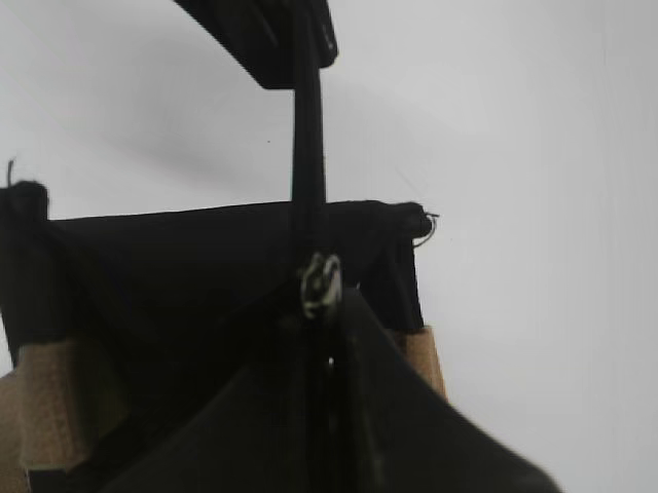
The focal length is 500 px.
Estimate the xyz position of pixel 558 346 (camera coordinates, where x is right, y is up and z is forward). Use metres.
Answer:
(0.170, -0.089, 0.381)

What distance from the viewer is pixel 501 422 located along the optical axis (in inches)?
13.53

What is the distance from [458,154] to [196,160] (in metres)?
0.197

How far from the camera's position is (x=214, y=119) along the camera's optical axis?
312mm

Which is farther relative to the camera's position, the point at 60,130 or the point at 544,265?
the point at 544,265

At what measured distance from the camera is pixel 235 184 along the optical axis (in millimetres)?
308

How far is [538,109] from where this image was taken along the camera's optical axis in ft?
1.431

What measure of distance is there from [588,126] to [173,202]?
372mm

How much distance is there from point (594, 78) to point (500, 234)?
0.211 m

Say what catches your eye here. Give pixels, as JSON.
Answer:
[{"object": "zipper", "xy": [320, 283]}]

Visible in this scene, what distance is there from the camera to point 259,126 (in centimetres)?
32.4

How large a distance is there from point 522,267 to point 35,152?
0.331 metres

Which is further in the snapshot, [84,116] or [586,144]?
[586,144]

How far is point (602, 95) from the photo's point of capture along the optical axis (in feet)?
1.569

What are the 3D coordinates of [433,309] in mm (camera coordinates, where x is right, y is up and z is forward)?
(70, -56, 344)

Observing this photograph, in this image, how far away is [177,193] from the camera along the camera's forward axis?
0.956 feet

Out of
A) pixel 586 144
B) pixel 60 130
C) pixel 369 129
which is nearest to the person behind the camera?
pixel 60 130

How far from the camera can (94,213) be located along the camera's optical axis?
10.66 inches
